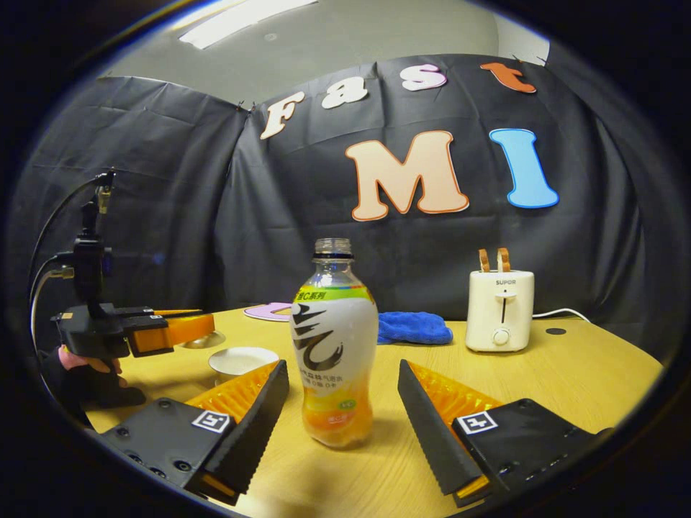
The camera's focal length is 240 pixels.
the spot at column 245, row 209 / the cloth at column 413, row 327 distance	114.2 centimetres
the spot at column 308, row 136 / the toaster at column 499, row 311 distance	123.7 centimetres
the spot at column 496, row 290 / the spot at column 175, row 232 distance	146.8 centimetres
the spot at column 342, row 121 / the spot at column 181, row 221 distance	109.3 centimetres
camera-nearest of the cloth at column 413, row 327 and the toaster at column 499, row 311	the toaster
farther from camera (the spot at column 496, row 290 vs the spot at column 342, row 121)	the spot at column 342, row 121
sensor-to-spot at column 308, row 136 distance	108.3 centimetres
